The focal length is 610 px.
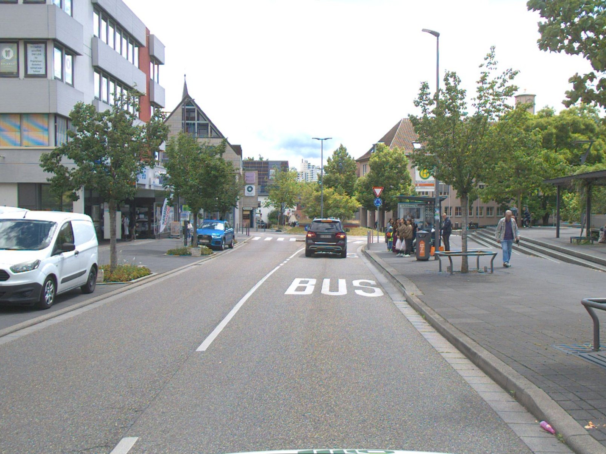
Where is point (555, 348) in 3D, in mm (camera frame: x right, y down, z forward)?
(2936, 1346, 7067)

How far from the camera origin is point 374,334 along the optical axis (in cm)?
871

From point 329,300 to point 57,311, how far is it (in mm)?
5183

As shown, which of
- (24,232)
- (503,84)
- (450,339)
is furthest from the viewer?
(503,84)

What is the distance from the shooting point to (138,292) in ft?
47.9

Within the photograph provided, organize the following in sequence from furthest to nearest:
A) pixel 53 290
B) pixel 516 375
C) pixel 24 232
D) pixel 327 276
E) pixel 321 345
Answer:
pixel 327 276 → pixel 24 232 → pixel 53 290 → pixel 321 345 → pixel 516 375

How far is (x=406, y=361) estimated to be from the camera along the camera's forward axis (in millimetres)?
6977

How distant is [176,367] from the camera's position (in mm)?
6769

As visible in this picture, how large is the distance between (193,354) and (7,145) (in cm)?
2870

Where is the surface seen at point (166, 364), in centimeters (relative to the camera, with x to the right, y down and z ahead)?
(-151, 146, 683)

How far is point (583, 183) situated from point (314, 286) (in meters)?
13.8

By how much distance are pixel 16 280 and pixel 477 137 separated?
1184 cm

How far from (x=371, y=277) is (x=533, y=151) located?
28105mm

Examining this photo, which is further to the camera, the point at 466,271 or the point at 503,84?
the point at 466,271

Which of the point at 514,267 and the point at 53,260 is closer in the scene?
the point at 53,260

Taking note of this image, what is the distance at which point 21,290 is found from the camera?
1052cm

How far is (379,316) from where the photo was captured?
10.3 metres

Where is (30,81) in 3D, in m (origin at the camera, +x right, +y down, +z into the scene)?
(-14.08, -7.20, 31.87)

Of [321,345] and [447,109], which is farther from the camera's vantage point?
[447,109]

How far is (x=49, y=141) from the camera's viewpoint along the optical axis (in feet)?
105

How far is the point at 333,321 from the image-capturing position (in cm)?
994

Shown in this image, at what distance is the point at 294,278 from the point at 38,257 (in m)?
8.29

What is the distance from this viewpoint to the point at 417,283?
14501 mm
